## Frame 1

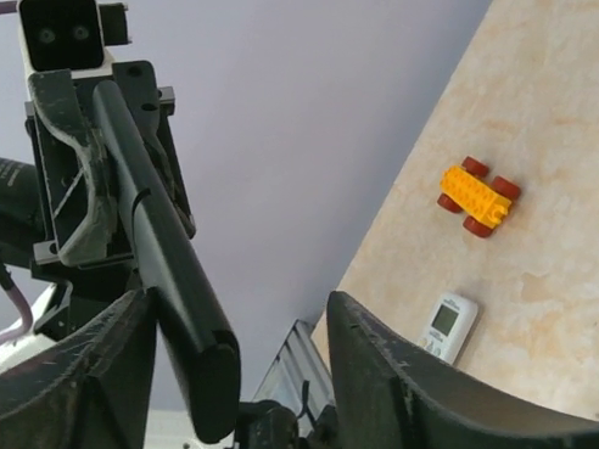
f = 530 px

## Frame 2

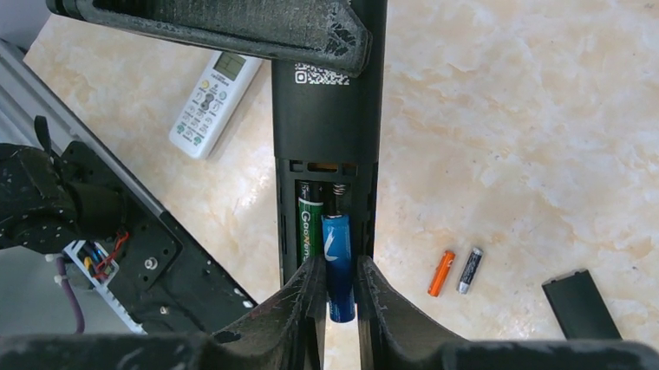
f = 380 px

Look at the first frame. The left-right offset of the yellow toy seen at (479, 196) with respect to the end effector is 23.1 centimetres right.
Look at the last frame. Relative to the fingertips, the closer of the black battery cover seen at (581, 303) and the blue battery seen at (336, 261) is the blue battery.
